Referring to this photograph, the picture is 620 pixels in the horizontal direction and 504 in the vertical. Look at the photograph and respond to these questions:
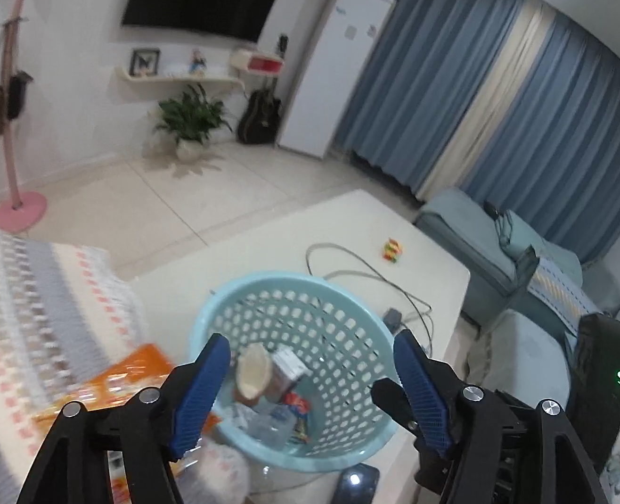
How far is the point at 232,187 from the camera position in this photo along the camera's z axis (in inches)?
70.21

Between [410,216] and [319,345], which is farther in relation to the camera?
[410,216]

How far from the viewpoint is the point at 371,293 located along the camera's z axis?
85.7 cm

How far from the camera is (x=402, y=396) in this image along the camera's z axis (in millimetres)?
136

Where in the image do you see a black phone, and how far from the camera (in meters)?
(352, 500), 0.379 meters

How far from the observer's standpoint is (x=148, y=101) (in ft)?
4.803

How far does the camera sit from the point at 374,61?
7.291 feet

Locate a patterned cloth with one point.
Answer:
(30, 290)

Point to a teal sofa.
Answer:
(524, 281)

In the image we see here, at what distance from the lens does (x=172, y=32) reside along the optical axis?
1.244 metres

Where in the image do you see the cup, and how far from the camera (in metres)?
(254, 372), 0.430 metres

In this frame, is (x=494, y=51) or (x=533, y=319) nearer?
(x=533, y=319)

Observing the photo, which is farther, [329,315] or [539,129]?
[539,129]

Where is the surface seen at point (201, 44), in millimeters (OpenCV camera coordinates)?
(-726, -1395, 1474)

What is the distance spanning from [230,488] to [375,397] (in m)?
0.132

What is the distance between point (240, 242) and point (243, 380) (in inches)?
18.46

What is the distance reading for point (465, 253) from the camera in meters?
1.397

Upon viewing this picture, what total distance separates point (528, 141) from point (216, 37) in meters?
2.499

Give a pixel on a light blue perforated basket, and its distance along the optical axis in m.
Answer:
(313,290), 0.422 m

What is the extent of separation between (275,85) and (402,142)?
1.244 m

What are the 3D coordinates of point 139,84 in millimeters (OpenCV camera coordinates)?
(-1041, -1033, 1326)

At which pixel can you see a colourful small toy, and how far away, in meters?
(392,248), 1.013 meters

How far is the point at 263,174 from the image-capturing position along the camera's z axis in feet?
6.744
